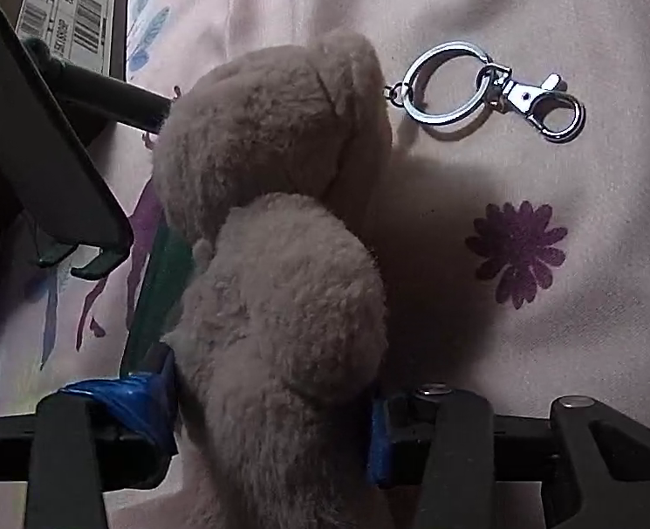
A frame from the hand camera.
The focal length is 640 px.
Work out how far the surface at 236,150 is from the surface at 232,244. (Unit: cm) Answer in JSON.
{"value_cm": 1.8}
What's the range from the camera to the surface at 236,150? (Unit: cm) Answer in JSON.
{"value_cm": 12.0}
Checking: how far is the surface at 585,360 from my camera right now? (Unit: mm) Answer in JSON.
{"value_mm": 134}
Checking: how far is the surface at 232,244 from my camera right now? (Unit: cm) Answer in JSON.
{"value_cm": 12.1}
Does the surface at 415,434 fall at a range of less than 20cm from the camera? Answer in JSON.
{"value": true}
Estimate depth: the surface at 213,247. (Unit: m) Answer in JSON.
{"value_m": 0.129}
